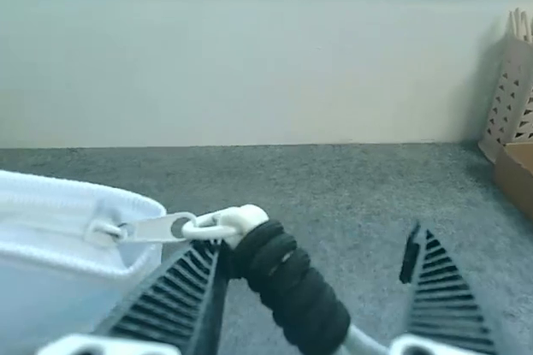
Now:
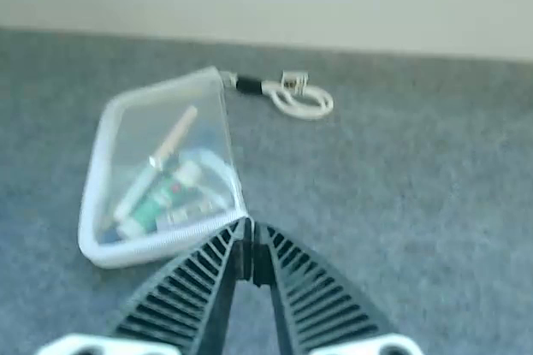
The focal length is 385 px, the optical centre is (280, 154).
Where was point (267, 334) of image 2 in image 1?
out of view
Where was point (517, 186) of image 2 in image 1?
[379, 252]
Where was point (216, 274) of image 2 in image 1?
on the gripper
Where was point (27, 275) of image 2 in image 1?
out of view
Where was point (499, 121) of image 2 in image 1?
[359, 196]
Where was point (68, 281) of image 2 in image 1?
out of view
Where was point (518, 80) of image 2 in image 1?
[369, 160]
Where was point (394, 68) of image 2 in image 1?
[271, 157]
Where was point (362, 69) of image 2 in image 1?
[242, 161]
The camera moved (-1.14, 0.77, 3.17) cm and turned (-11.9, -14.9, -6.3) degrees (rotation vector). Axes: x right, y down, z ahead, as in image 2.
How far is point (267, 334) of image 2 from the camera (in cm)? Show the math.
Same point in image 1: out of view, so can't triangulate
Estimated depth ≈ 24.6 cm
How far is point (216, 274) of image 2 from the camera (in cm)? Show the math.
Same point in image 1: it moves with the camera, so can't triangulate
Estimated depth ≈ 10.4 cm
